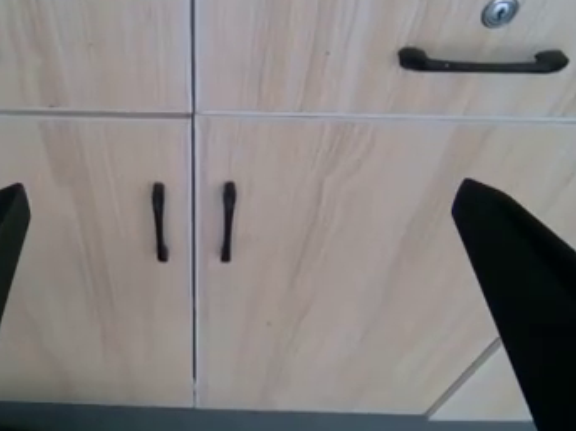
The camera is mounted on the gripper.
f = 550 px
Check if the surface at (514,406) is closer to camera than the surface at (177,342). Yes or no? No.
Distance from camera: which is greater, the surface at (494,391) or the surface at (108,49)? The surface at (494,391).
Would you say the surface at (405,51) or the surface at (276,163) is farther from the camera? The surface at (276,163).
Tell me how far into the scene the surface at (135,250) sits, measured from the camera. 69.7 cm.
